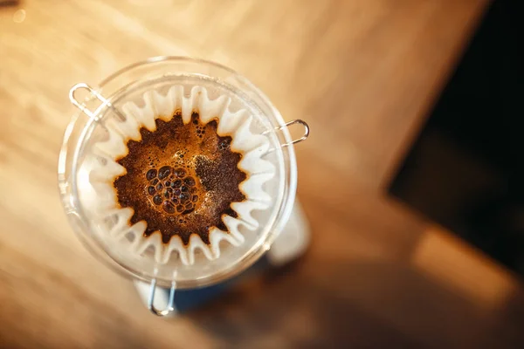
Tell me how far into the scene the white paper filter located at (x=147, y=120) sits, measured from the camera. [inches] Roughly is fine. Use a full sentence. Along the camera's viewing axis, the white paper filter located at (x=147, y=120) is 14 in out.
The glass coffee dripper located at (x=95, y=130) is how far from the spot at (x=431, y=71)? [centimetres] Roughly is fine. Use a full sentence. Between the spot at (x=431, y=71) and the glass coffee dripper located at (x=95, y=130), the distance is 18 cm.
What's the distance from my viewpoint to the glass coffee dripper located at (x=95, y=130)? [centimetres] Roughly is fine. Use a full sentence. In camera coordinates, the glass coffee dripper located at (x=95, y=130) has a depth of 37 cm.
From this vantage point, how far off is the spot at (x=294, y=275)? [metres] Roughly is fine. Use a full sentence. The camera is separated from the spot at (x=294, y=275) by 0.40 m.
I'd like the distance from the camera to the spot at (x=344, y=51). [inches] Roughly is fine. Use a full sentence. The distance between the lens and the spot at (x=344, y=51) is 16 in.
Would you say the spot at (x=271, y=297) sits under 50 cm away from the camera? yep
